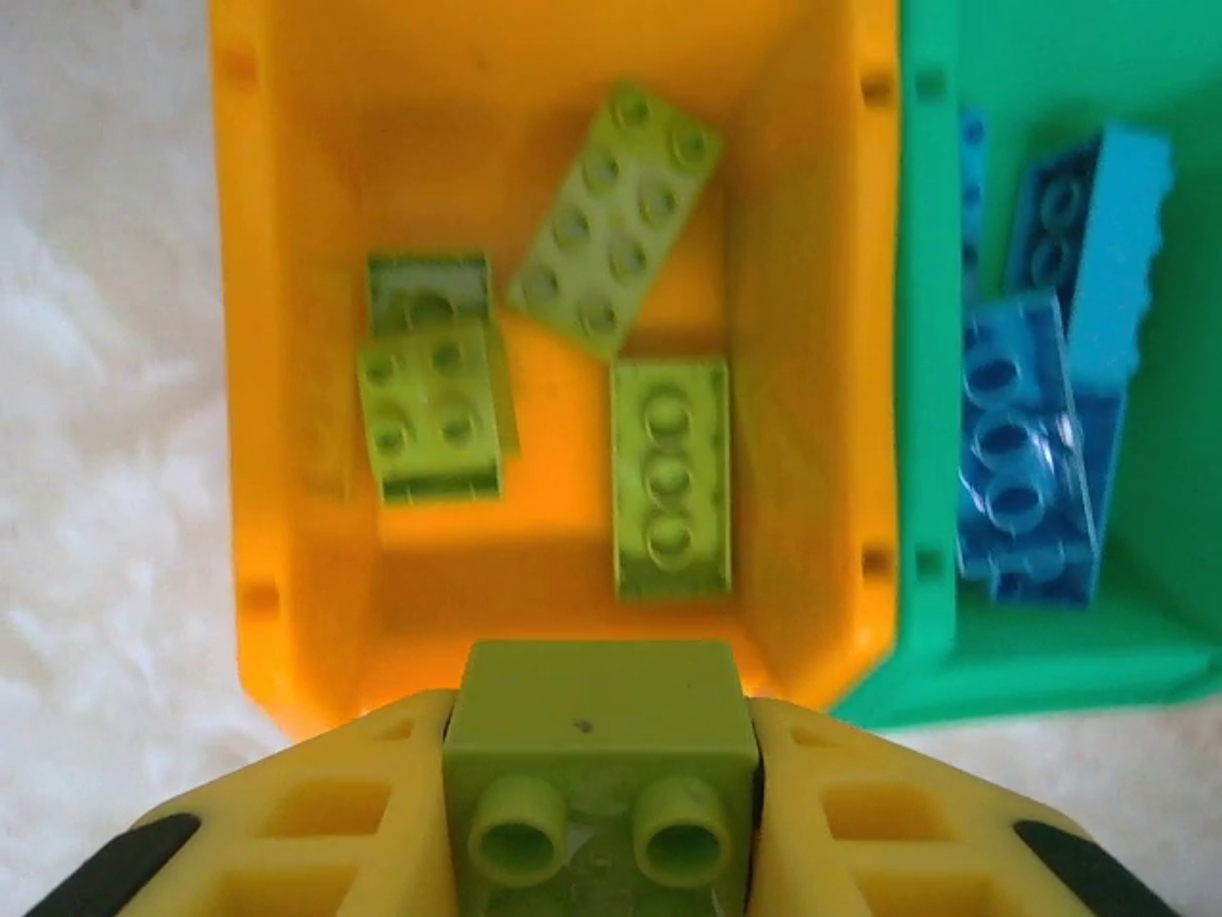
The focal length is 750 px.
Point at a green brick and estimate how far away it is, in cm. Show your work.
Pixel: (669, 402)
Edge pixels: (669, 361), (673, 596)
Apparent span = sqrt((673 - 669)^2 + (596 - 361)^2) = 235 px
Actual span: about 6.3 cm
Depth = focal length * actual span / apparent span = 750 * 6.3 / 235 = 20.1 cm
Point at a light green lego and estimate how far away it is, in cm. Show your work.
Pixel: (638, 176)
Edge pixels: (557, 329), (674, 107)
Apparent span = sqrt((674 - 557)^2 + (329 - 107)^2) = 251 px
Actual span: about 6.2 cm
Depth = focal length * actual span / apparent span = 750 * 6.2 / 251 = 18.5 cm
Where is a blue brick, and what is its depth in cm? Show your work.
Pixel: (1024, 507)
Edge pixels: (989, 306), (1029, 567)
Apparent span = sqrt((1029 - 989)^2 + (567 - 306)^2) = 264 px
Actual span: about 6.5 cm
Depth = focal length * actual span / apparent span = 750 * 6.5 / 264 = 18.5 cm
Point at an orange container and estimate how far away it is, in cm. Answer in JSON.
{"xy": [388, 125], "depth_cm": 19.5}
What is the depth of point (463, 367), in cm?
17.1
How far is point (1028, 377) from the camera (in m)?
0.180
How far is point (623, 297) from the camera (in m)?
0.188
